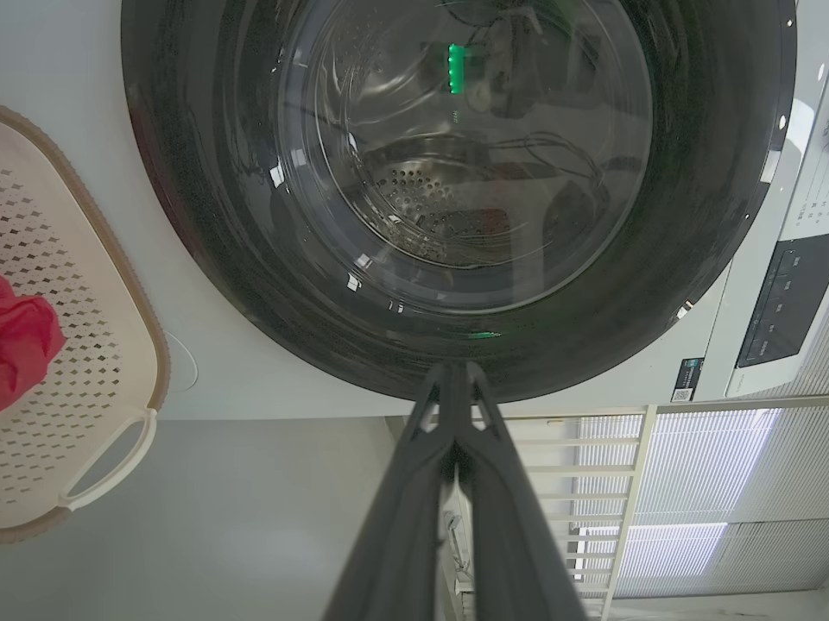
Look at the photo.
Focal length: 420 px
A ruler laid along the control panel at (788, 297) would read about 148 millimeters.
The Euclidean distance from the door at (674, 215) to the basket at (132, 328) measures 533 millimeters.
